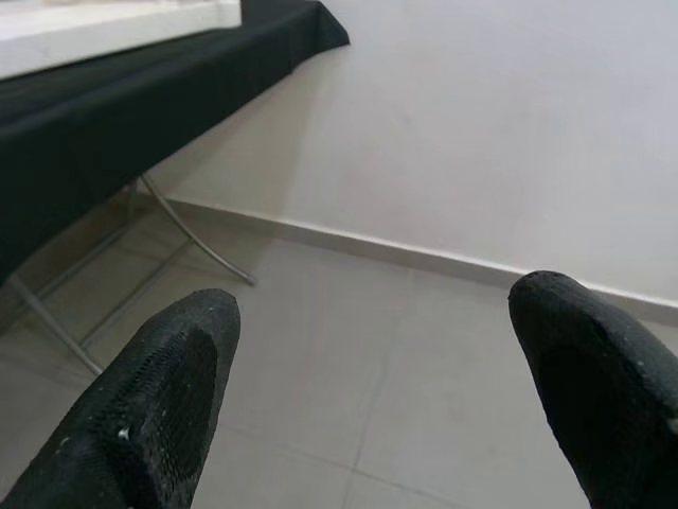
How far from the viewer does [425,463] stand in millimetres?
859

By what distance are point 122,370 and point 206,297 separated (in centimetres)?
2.7

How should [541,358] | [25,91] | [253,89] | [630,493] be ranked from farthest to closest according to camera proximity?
[253,89]
[25,91]
[541,358]
[630,493]

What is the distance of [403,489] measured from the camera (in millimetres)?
827

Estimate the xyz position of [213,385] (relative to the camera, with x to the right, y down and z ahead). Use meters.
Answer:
(-0.024, 0.026, 0.083)

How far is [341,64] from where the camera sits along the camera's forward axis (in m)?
1.012

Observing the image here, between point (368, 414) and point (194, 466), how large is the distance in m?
0.915

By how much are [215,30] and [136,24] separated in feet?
0.467

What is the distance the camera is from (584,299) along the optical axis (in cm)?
8.0

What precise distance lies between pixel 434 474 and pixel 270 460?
326 mm

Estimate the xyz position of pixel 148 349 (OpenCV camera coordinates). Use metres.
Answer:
(-0.031, 0.016, 0.070)

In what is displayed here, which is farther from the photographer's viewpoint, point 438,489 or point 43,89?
point 438,489

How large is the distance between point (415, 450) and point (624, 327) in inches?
35.63

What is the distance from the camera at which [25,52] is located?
1.591 feet

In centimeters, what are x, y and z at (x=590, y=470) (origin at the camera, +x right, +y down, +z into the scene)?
(4.2, 3.7, 7.2)

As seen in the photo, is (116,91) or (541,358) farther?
(116,91)

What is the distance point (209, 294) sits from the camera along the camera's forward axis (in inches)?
3.68

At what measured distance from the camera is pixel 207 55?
0.607 meters

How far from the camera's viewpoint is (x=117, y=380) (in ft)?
0.211

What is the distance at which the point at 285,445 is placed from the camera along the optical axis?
2.861ft

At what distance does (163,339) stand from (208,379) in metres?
0.013

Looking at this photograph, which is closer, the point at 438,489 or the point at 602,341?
the point at 602,341

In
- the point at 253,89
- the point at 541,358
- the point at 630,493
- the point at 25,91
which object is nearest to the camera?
the point at 630,493
